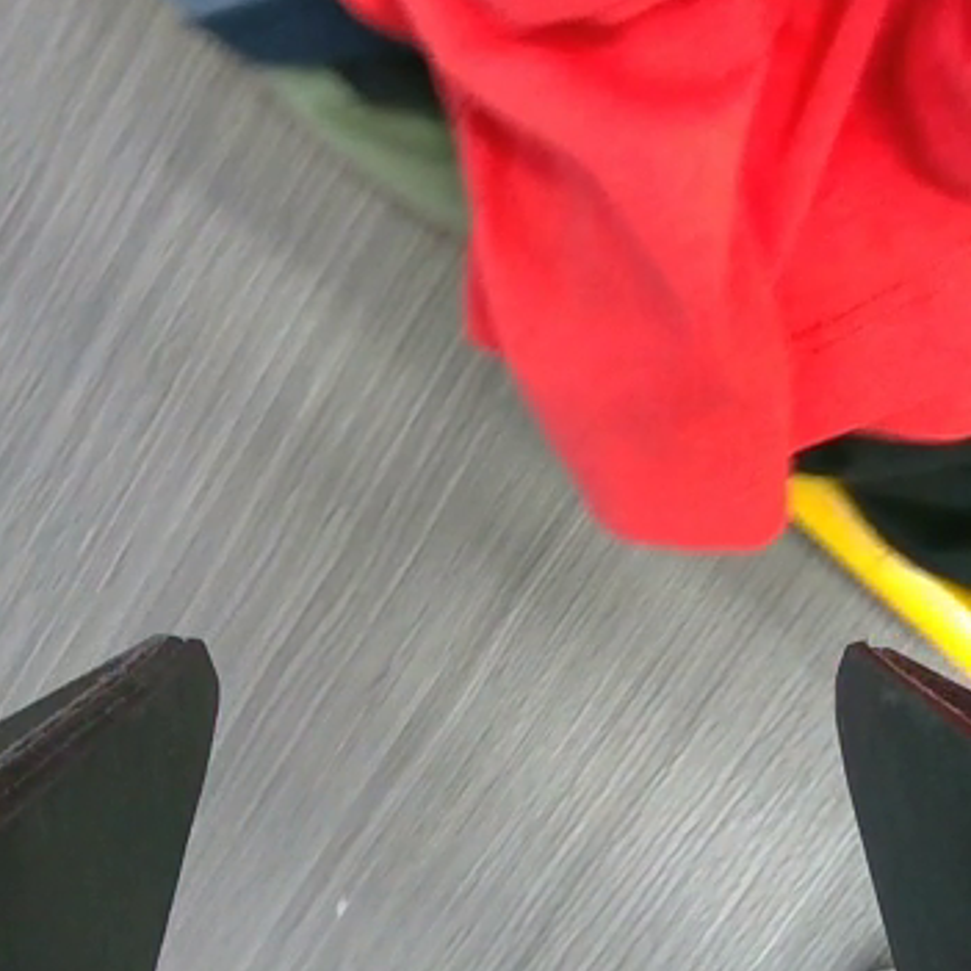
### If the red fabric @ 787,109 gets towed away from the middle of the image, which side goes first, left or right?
right

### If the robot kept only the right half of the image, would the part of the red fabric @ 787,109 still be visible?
yes

